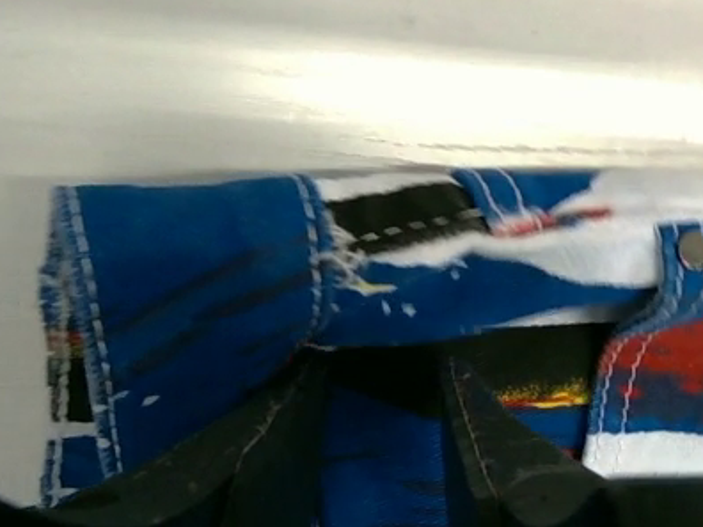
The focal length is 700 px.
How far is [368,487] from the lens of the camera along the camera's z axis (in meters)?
0.150

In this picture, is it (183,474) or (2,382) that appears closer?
(183,474)

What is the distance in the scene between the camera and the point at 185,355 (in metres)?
0.128

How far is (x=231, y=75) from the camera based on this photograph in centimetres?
13.6

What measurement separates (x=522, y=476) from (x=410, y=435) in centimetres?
7.1

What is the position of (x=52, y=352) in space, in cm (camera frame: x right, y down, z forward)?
(-5.5, 1.7, 13.2)

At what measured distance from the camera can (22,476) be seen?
0.467 ft

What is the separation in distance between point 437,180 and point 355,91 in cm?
2.4

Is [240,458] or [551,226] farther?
[551,226]

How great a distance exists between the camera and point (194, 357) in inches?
5.07

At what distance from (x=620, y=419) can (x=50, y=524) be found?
141 millimetres

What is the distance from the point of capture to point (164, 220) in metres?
0.125

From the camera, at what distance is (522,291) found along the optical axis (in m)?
0.139

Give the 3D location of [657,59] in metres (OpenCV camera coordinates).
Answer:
(0.068, -0.045, 0.151)

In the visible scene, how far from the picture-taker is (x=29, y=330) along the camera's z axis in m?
0.137

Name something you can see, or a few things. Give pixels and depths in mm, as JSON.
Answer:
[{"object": "small metal stud", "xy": [695, 245], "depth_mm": 146}, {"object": "trousers", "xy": [187, 290], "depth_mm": 126}]

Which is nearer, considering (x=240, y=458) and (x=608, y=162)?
(x=240, y=458)
